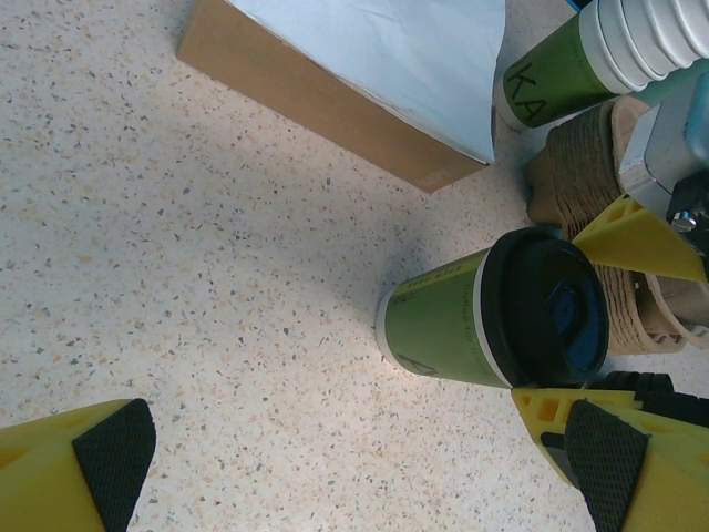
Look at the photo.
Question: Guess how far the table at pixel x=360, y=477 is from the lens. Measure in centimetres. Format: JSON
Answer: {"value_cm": 26.3}

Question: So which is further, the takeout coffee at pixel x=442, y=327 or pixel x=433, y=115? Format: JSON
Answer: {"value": "pixel x=433, y=115"}

